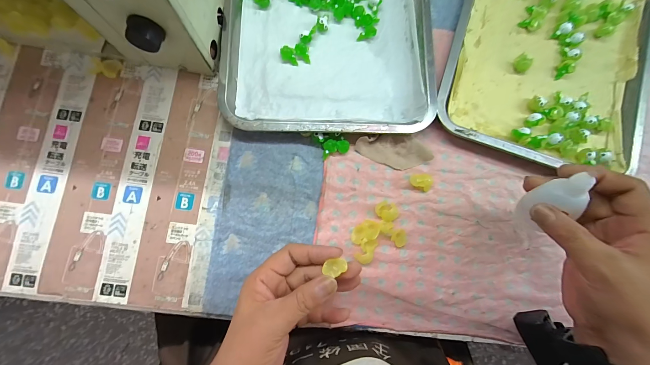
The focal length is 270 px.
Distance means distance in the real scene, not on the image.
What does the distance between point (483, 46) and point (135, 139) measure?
46.4 centimetres

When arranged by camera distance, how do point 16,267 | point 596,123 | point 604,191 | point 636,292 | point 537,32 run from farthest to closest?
point 537,32 > point 596,123 > point 16,267 > point 604,191 > point 636,292

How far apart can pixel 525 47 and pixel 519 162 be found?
167 mm

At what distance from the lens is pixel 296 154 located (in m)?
0.338

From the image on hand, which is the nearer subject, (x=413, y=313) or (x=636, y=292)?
(x=636, y=292)

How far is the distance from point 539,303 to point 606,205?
14.3cm

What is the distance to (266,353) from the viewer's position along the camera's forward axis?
0.692ft

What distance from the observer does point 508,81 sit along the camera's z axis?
14.49 inches

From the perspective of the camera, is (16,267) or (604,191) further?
(16,267)

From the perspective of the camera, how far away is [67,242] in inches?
12.16

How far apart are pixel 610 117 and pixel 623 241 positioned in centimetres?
22.3

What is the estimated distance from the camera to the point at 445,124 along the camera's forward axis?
0.337m

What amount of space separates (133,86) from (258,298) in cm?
30.4

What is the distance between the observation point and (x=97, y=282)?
12.00 inches

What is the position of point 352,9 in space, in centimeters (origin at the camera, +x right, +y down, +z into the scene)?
(3.7, -23.0, 36.2)

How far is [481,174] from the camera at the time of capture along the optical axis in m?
0.353

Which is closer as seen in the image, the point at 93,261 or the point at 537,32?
the point at 93,261

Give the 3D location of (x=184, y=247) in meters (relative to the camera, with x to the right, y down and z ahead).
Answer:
(-0.161, 0.075, 0.314)

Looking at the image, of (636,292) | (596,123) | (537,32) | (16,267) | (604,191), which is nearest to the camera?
(636,292)

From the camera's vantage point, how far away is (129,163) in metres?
0.324

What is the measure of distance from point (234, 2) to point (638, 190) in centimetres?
46.5

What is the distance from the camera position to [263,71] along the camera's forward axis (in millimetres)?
347

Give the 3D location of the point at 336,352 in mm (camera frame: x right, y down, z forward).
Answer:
(12, 175, 281)
